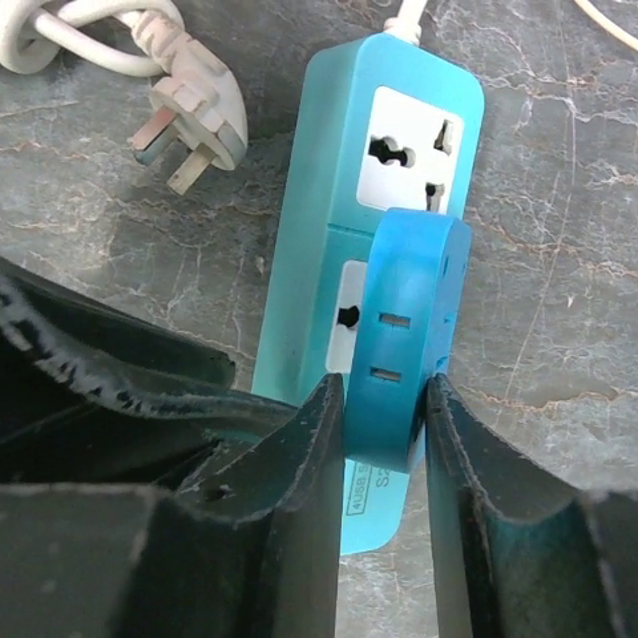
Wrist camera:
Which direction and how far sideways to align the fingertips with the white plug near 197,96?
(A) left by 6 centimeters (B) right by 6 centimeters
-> A
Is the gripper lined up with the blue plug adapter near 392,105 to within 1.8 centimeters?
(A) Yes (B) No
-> B
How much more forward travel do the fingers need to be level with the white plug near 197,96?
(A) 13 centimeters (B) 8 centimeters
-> B
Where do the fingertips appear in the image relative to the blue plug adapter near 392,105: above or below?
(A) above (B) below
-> B
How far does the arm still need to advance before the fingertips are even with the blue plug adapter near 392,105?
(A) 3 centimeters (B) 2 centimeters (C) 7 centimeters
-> C
